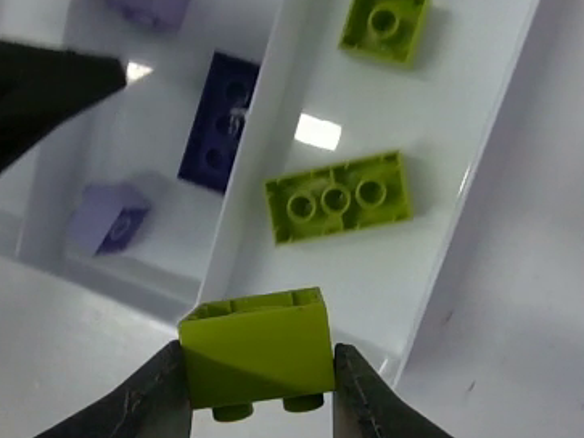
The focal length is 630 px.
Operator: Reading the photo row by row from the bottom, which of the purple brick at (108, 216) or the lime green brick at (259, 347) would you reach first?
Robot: the lime green brick
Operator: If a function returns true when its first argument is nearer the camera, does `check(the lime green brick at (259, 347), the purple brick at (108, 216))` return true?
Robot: yes
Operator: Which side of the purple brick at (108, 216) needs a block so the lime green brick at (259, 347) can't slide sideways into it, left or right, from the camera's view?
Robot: right
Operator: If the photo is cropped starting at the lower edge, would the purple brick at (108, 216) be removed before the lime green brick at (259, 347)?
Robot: no
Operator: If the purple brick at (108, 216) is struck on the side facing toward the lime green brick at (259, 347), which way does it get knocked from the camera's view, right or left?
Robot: left
